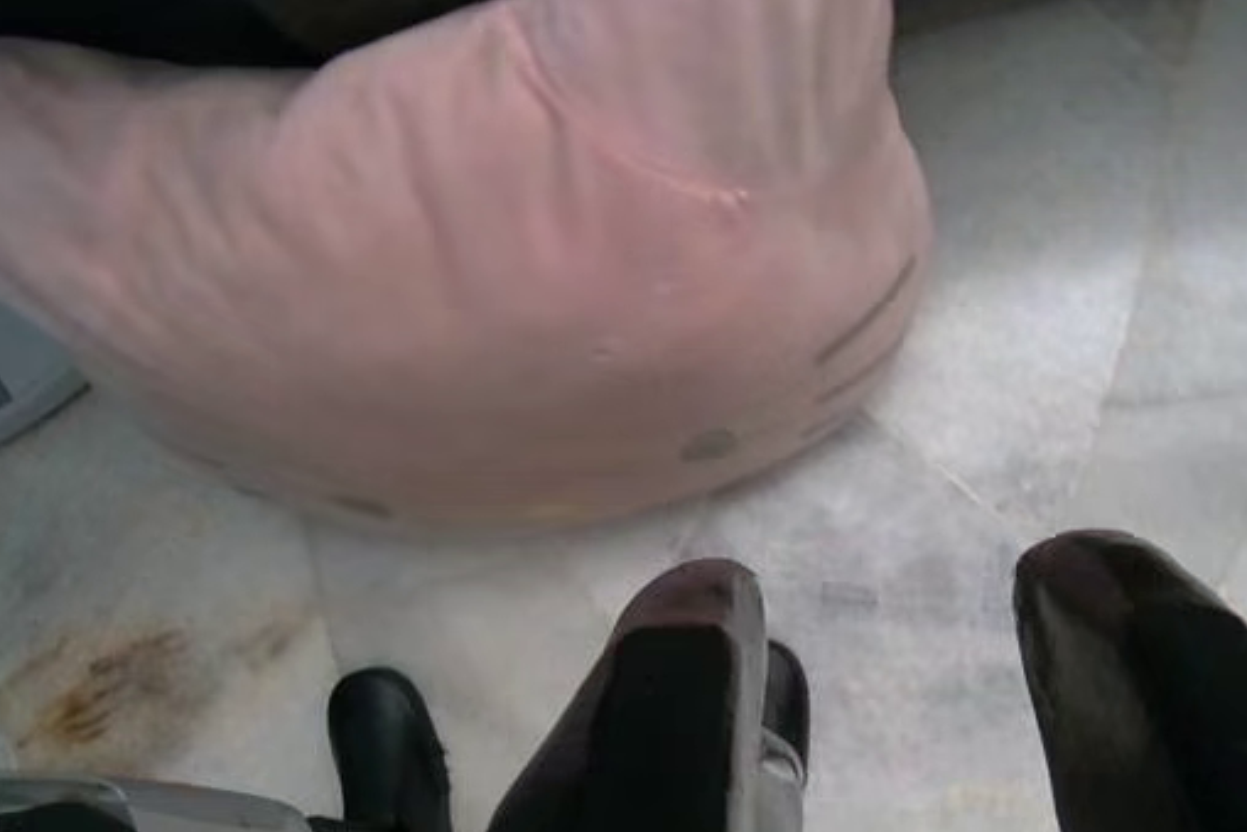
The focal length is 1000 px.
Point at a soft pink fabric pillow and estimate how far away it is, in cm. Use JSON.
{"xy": [570, 256], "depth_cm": 35.5}
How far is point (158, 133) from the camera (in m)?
0.34
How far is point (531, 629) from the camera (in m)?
0.62
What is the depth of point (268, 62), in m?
0.36
